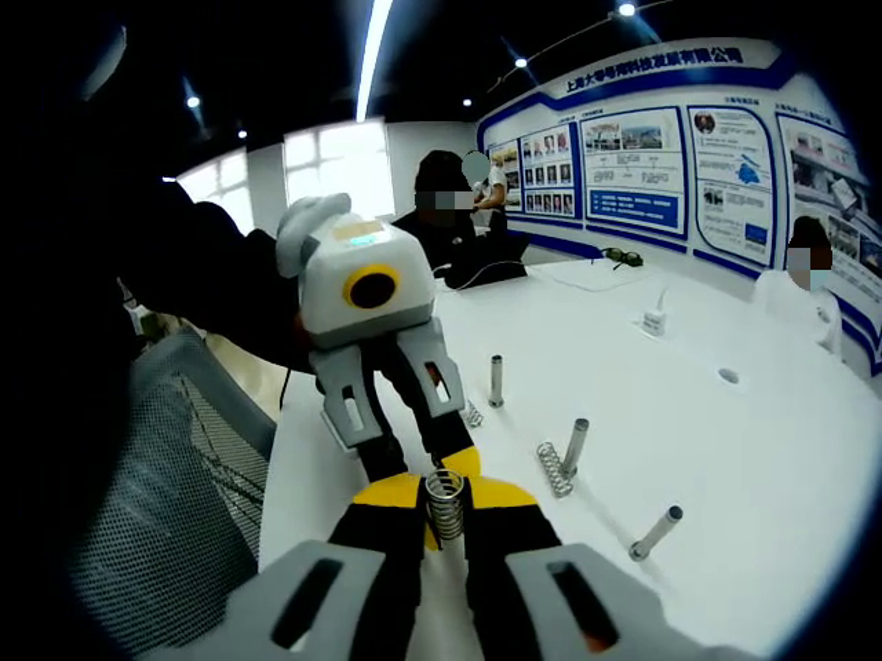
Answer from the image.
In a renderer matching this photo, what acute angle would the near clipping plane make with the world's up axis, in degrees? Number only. 24
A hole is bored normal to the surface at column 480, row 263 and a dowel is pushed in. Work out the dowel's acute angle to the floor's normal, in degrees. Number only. 85
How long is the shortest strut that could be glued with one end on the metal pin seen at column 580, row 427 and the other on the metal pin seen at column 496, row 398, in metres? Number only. 0.105
